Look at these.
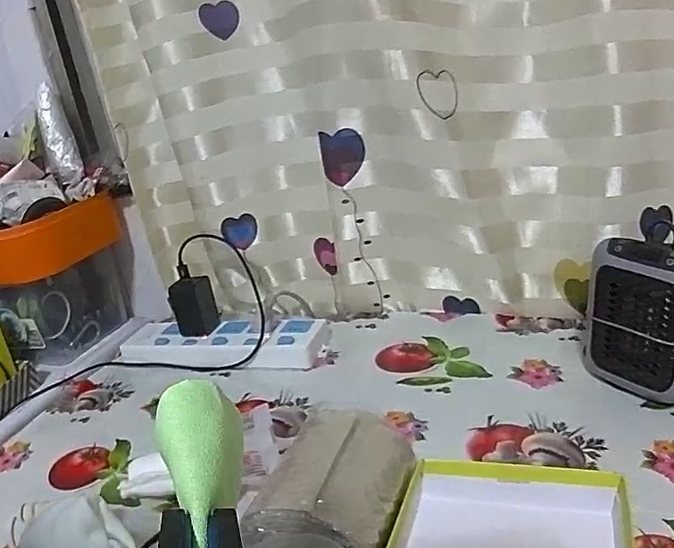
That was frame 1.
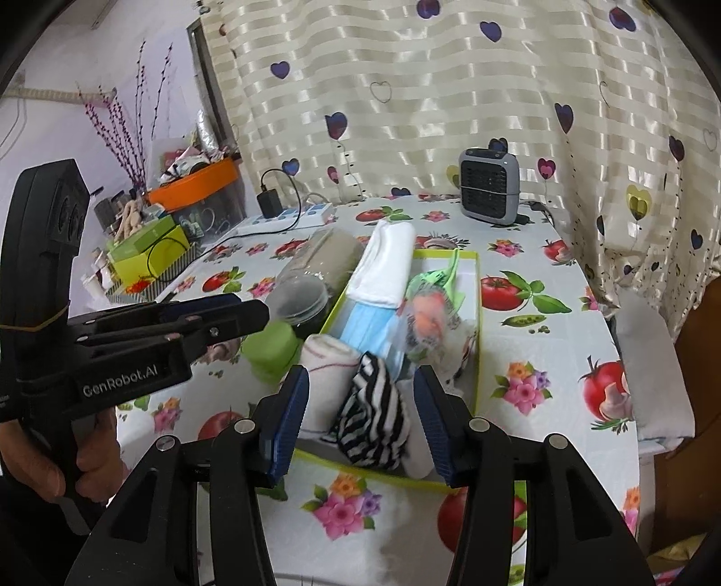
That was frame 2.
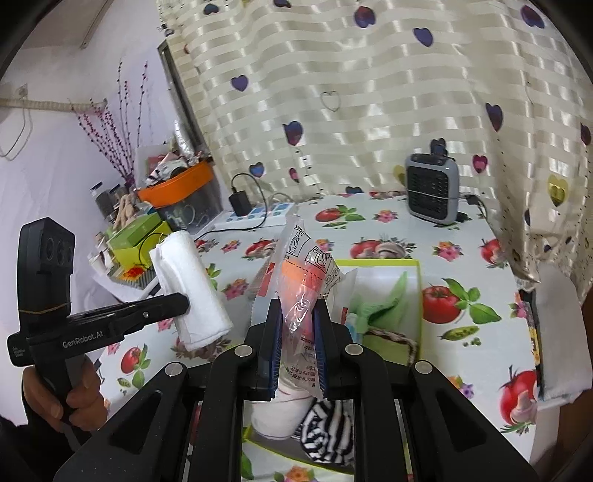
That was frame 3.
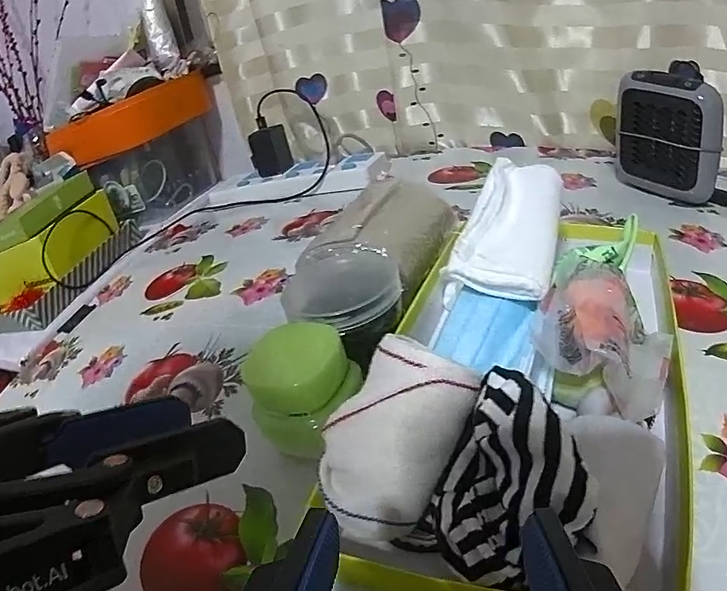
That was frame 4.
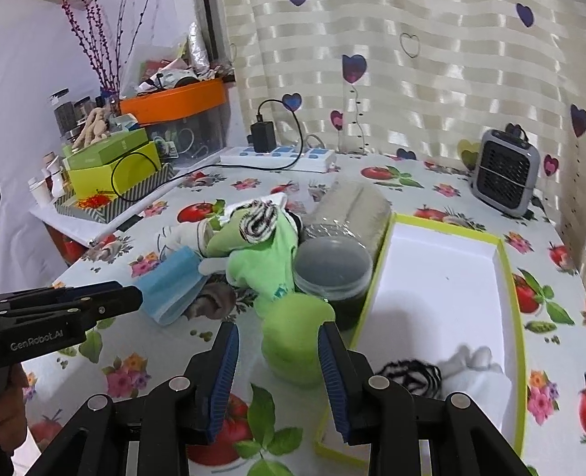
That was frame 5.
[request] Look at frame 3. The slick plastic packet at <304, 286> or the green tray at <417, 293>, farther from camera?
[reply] Given the slick plastic packet at <304, 286> and the green tray at <417, 293>, the farther one from the lens is the green tray.
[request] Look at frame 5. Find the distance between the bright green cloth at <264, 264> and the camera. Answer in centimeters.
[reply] Measured from the camera, the bright green cloth at <264, 264> is 27.0 cm away.
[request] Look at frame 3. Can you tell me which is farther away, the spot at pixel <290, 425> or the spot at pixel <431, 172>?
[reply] Between the spot at pixel <290, 425> and the spot at pixel <431, 172>, the more distant from the lens is the spot at pixel <431, 172>.
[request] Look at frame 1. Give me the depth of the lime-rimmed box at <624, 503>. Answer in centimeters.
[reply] The camera sees the lime-rimmed box at <624, 503> at a depth of 30.4 cm.
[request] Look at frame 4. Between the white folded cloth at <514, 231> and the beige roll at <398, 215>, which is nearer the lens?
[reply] The beige roll at <398, 215> and the white folded cloth at <514, 231> differ in depth, and the closer of them is the white folded cloth.
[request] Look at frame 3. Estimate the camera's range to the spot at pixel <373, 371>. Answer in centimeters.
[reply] The photo places the spot at pixel <373, 371> at a depth of 6.3 cm.
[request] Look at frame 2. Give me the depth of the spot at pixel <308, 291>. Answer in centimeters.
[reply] From where the picture was taken, the spot at pixel <308, 291> is about 29.4 cm away.
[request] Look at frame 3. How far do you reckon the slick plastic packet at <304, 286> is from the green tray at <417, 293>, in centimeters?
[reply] distance from the slick plastic packet at <304, 286> to the green tray at <417, 293> is roughly 24.8 cm
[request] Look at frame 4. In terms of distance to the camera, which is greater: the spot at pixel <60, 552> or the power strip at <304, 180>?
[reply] Looking at the spot at pixel <60, 552> and the power strip at <304, 180>, the one further back is the power strip at <304, 180>.
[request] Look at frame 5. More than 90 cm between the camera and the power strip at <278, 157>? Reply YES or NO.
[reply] NO.
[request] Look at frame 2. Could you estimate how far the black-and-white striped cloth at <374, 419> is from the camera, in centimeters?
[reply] The estimated depth of the black-and-white striped cloth at <374, 419> from the camera is 15.7 cm.
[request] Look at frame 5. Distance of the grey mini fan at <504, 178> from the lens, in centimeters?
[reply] The z-distance from the camera to the grey mini fan at <504, 178> is 36.4 cm.
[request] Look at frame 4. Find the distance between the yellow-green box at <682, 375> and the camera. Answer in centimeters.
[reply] The yellow-green box at <682, 375> is at a depth of 19.4 cm.
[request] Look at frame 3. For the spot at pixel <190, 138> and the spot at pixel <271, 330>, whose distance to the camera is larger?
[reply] When the spot at pixel <190, 138> and the spot at pixel <271, 330> are compared by camera distance, the farther is the spot at pixel <190, 138>.
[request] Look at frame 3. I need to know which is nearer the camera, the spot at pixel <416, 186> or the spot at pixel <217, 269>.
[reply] Of the spot at pixel <416, 186> and the spot at pixel <217, 269>, the camera is closer to the spot at pixel <416, 186>.
